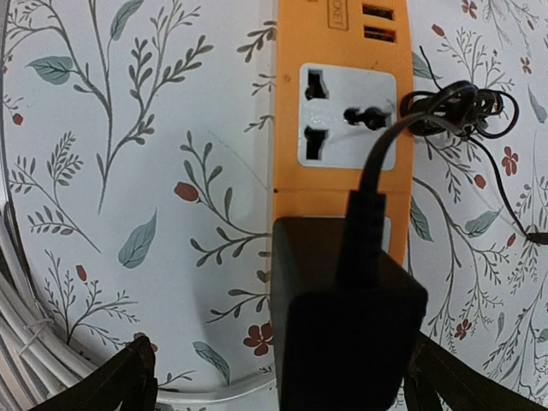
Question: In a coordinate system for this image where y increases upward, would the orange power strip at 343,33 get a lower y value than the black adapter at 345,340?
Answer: No

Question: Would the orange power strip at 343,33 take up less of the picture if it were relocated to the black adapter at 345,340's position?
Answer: No

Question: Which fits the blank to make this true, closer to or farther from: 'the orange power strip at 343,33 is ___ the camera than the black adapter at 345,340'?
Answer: Farther from

